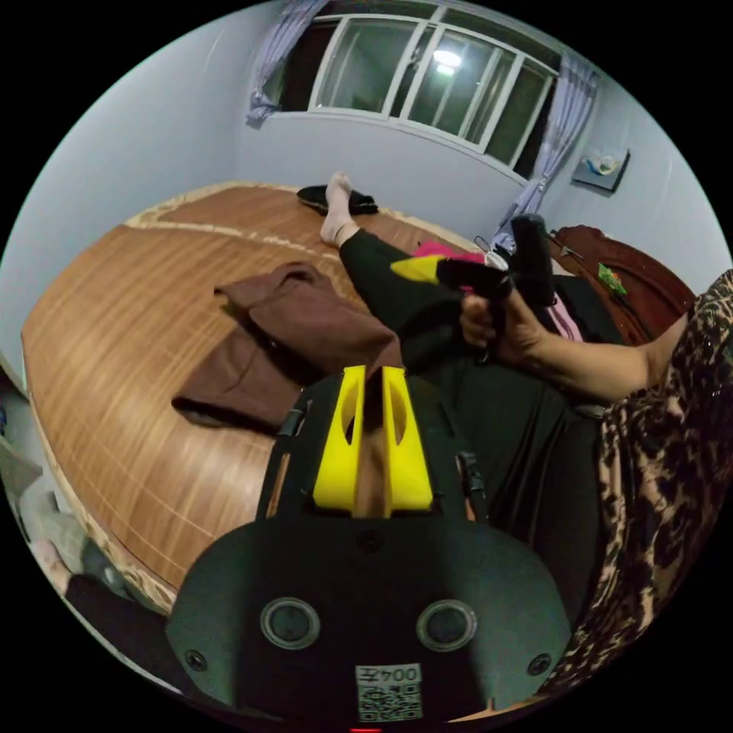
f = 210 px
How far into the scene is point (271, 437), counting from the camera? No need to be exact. In camera coordinates, point (271, 437) has a depth of 27 cm.
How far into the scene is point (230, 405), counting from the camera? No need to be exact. In camera coordinates, point (230, 405) has a depth of 27 cm.
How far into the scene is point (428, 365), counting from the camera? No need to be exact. In camera coordinates, point (428, 365) has a depth of 32 cm.
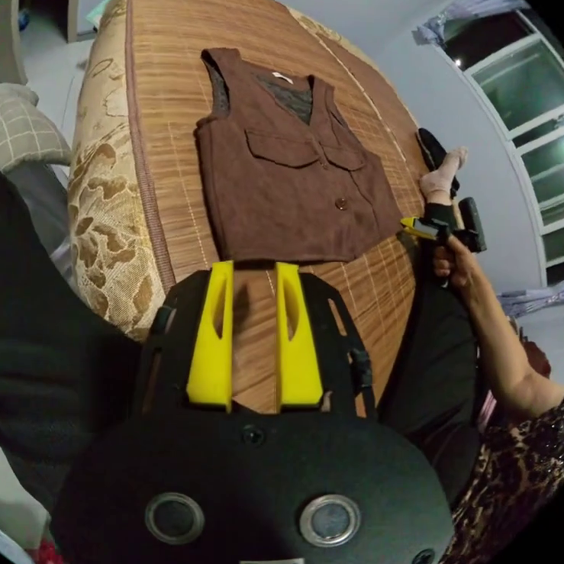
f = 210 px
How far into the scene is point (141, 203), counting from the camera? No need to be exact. In camera coordinates, point (141, 203) has a depth of 18 cm.
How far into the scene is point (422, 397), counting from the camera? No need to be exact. In camera coordinates, point (422, 397) has a depth of 34 cm.
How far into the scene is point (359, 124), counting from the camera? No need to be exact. In camera coordinates, point (359, 124) has a depth of 50 cm.
